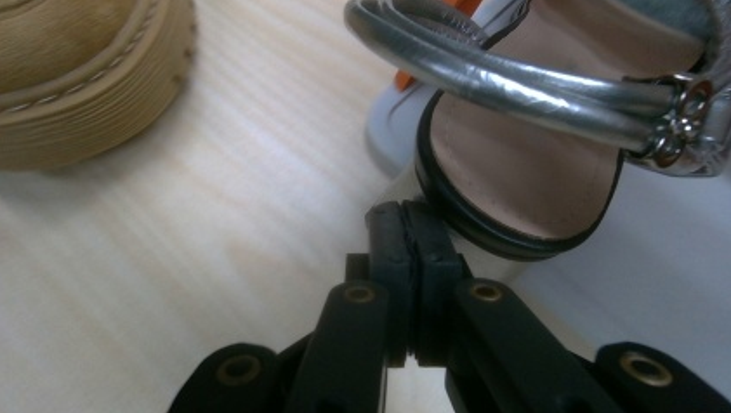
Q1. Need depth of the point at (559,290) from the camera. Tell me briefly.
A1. The point at (559,290) appears at a camera distance of 0.150m.

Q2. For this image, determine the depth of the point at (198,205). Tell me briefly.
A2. The depth of the point at (198,205) is 0.161m.

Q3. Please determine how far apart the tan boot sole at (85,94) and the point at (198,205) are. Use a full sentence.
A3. A string stretched from the tan boot sole at (85,94) to the point at (198,205) would measure 0.056m.

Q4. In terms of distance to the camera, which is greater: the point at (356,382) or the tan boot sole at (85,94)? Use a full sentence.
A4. Measured from the camera, the farther of the point at (356,382) and the tan boot sole at (85,94) is the tan boot sole at (85,94).

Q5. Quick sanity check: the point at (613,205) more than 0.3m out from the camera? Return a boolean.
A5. false

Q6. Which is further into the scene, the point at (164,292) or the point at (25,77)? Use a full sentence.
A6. Between the point at (164,292) and the point at (25,77), the more distant from the lens is the point at (164,292).

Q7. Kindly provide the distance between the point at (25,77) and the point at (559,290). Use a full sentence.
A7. In the real scene, the point at (25,77) and the point at (559,290) are separated by 0.206m, point to point.

